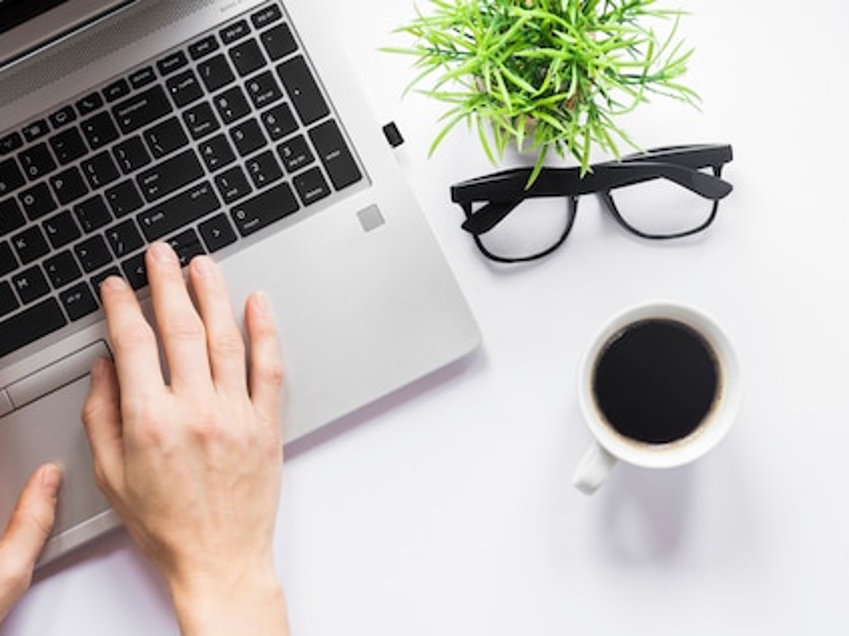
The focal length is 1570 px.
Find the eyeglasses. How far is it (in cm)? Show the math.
Pixel: (621, 187)
Endpoints: (464, 219), (729, 183)
Size in the image = sqrt((729 - 464)^2 + (219 - 183)^2) = 267 px
Physical size ≈ 14.9 cm
Distance = focal length * physical size / size in the image = 1570 * 14.9 / 267 = 87.6 cm
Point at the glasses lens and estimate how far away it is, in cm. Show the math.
Pixel: (663, 209)
Endpoints: (613, 203), (711, 213)
Size in the image = sqrt((711 - 613)^2 + (213 - 203)^2) = 99 px
Physical size ≈ 5.5 cm
Distance = focal length * physical size / size in the image = 1570 * 5.5 / 99 = 87.2 cm
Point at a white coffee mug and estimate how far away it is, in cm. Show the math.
Pixel: (655, 390)
Endpoints: (583, 490), (709, 318)
Size in the image = sqrt((709 - 583)^2 + (490 - 318)^2) = 213 px
Physical size ≈ 11.2 cm
Distance = focal length * physical size / size in the image = 1570 * 11.2 / 213 = 82.6 cm
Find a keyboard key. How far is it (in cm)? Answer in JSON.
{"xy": [15, 334], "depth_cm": 84.1}
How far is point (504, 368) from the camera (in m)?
0.872
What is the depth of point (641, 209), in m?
0.876
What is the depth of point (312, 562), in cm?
87.6
